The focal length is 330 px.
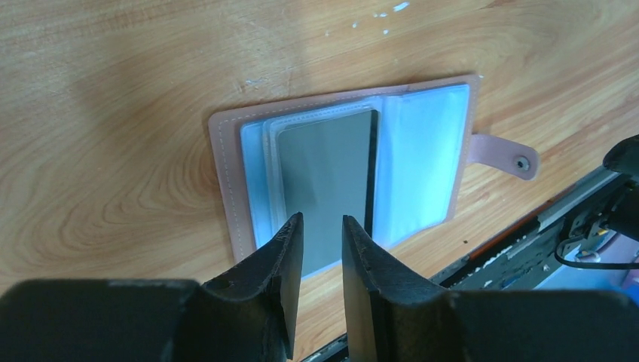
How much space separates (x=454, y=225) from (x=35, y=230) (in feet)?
0.827

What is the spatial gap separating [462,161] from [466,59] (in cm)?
6.3

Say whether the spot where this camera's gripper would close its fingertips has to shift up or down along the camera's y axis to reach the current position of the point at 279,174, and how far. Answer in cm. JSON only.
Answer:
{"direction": "up", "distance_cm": 2.2}

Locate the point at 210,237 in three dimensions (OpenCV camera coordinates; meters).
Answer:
(-0.055, 0.026, 0.155)

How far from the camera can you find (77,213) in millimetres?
122

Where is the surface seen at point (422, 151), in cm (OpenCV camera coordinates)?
(5.6, -1.9, 18.8)

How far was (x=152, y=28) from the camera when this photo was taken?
10.9 cm

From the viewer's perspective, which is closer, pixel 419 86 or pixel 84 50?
pixel 84 50

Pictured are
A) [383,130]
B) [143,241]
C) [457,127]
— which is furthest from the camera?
[457,127]

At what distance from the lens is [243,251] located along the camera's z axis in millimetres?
165

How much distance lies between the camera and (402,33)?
6.24 inches

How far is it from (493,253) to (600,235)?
0.260 m

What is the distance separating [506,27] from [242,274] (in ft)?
0.674

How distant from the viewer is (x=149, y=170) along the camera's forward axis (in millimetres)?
128

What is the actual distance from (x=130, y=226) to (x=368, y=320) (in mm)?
113

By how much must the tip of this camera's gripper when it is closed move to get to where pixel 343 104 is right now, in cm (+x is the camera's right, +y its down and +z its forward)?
(1.0, -5.4, 0.1)

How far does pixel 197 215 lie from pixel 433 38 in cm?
14.7

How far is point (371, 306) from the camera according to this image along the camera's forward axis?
0.062 m

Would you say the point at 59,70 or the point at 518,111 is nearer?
the point at 59,70

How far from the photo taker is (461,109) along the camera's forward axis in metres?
0.190

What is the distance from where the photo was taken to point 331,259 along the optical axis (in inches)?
7.29

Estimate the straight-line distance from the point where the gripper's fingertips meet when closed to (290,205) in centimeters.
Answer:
1.8

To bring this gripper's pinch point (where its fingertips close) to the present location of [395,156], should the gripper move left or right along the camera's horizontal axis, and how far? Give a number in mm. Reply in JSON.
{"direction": "right", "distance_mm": 40}

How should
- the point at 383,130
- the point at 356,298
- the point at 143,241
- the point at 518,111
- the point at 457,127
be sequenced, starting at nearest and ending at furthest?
the point at 356,298
the point at 143,241
the point at 383,130
the point at 457,127
the point at 518,111

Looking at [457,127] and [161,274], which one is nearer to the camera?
[161,274]

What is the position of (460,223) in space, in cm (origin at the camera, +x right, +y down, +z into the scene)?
(10.8, 3.2, 26.1)

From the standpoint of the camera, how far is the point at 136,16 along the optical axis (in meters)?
0.106
